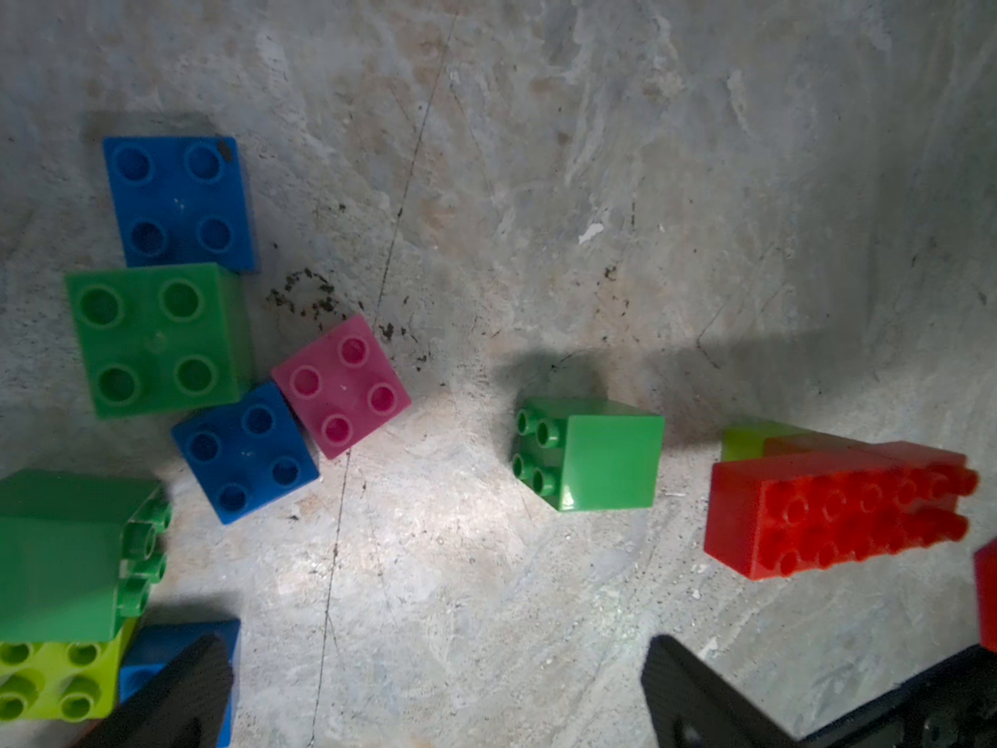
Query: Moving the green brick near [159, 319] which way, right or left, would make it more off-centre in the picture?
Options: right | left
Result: left
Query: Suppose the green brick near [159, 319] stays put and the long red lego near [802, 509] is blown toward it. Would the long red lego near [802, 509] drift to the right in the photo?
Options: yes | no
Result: no
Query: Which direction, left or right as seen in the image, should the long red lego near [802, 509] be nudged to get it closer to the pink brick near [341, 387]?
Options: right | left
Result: left
